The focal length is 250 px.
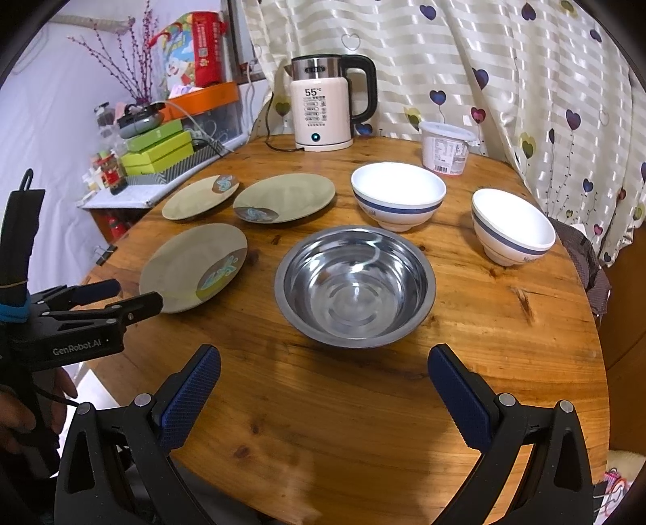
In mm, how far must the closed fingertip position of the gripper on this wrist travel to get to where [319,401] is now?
66

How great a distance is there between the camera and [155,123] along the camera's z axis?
0.485m

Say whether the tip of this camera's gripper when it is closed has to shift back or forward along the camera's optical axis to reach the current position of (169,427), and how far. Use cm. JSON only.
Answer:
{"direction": "back", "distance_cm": 7.4}

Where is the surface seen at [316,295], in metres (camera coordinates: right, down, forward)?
(-0.005, 0.018, 0.218)

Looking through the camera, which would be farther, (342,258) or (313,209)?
(313,209)

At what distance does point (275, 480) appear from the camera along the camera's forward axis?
12.2cm

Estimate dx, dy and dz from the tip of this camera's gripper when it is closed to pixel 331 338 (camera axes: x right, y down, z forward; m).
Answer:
(0.005, 0.005, 0.028)

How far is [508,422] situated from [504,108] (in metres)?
0.665

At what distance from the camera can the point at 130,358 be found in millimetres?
191

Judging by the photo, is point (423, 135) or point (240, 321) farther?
point (423, 135)

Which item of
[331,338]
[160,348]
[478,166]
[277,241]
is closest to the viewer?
[331,338]

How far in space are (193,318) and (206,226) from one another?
0.146 meters

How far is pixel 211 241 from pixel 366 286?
0.206 m

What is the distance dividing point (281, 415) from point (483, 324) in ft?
0.623

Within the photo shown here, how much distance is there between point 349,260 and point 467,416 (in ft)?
0.618

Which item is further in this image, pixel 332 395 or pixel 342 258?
pixel 342 258

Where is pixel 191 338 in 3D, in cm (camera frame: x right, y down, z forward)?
(-12.5, 6.1, 20.9)

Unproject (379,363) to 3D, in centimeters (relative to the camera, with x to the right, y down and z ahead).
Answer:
(4.4, 6.9, 18.1)

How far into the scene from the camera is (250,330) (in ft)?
0.696

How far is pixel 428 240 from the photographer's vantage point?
277 mm

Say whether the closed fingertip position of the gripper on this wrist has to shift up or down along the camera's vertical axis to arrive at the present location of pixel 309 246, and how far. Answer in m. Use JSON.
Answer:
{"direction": "up", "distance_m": 0.062}

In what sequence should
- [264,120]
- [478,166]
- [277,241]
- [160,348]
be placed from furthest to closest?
1. [264,120]
2. [478,166]
3. [277,241]
4. [160,348]

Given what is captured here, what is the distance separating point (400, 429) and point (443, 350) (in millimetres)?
92

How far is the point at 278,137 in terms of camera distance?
2.167 feet

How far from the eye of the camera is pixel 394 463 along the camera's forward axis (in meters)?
0.125

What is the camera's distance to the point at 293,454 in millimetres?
136

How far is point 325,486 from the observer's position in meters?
0.119
